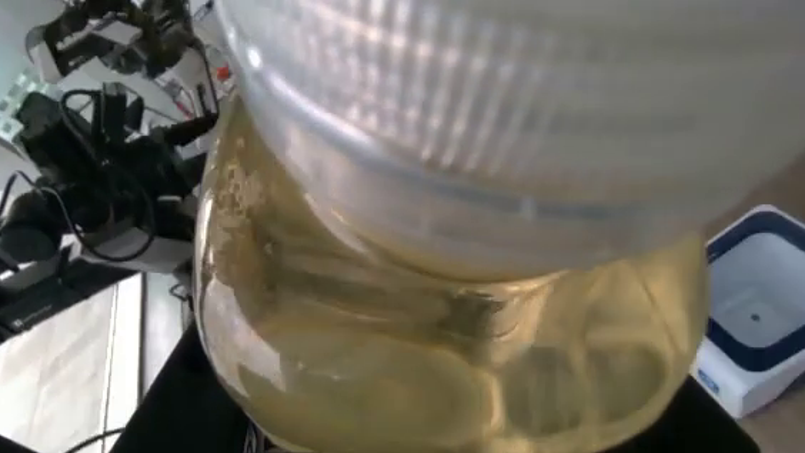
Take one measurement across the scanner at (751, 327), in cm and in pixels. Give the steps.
Real span ~ 14.0 cm
Edges: (751, 209), (751, 412)
Span in the image = 412 - 209 = 203 px
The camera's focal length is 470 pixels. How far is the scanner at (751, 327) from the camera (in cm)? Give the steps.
Distance = focal length * real span / span in the image = 470 * 14.0 / 203 = 32.4 cm
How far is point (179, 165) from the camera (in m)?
0.579
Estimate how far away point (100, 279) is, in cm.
58.8
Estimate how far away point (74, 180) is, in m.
0.515
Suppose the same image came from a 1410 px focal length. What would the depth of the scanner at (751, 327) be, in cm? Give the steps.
Distance = focal length * real span / span in the image = 1410 * 14.0 / 203 = 97.2 cm
